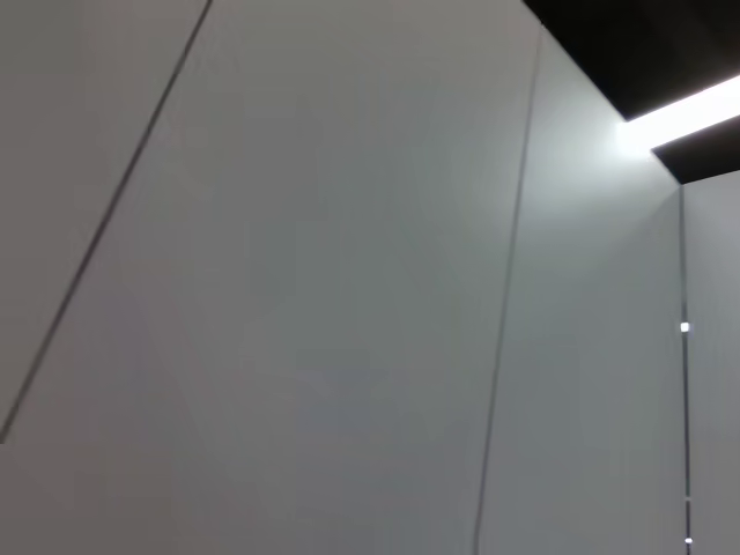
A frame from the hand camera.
Input: 200cm: is the spot at column 696, row 453 farther than that from the camera? Reply YES or NO.
Output: NO
Input: Find the depth of the spot at column 730, row 323. A rough figure will do.
Output: approximately 105cm
Input: Who is nearer to the camera, the spot at column 178, row 155 or the spot at column 353, row 79?
Output: the spot at column 178, row 155
Input: is the spot at column 480, row 313 more distant from the lens than the spot at column 124, row 264
Reply YES or NO.
Output: YES
Input: Camera distance of the spot at column 685, row 57? A rough figure will do.
Output: approximately 286cm
Input: Say how far the spot at column 124, row 264 is from the spot at column 178, row 155. A rough figure will do.
Output: approximately 9cm
